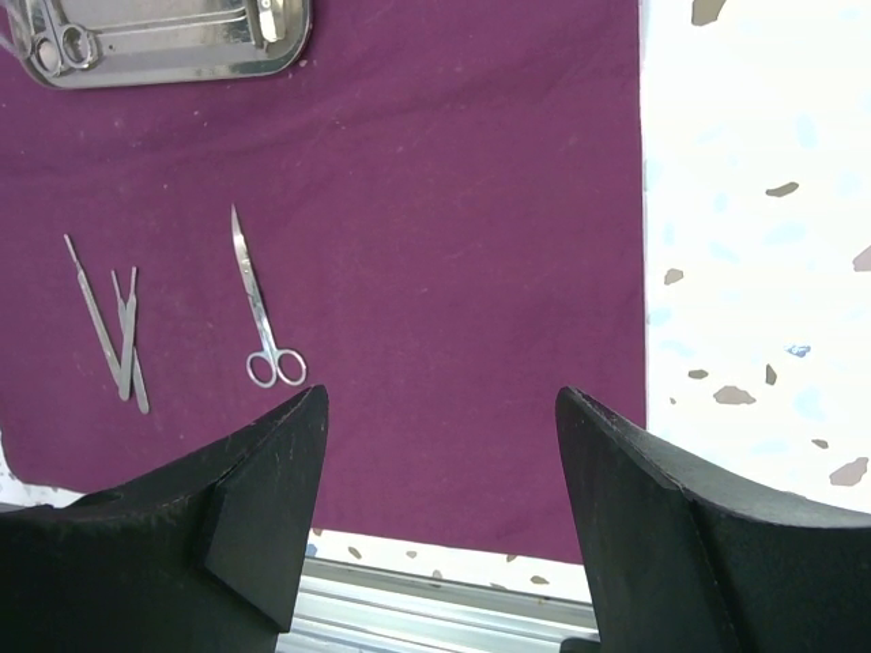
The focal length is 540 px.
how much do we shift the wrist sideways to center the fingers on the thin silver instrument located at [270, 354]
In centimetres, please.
left by 12.9 centimetres

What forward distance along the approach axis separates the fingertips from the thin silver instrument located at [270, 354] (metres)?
0.159 metres

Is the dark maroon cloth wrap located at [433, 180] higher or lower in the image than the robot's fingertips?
higher

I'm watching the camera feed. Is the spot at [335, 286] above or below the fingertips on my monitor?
above

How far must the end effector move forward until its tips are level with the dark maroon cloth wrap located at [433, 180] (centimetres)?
19.1 centimetres

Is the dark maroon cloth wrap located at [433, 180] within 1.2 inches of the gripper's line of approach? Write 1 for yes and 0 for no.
0

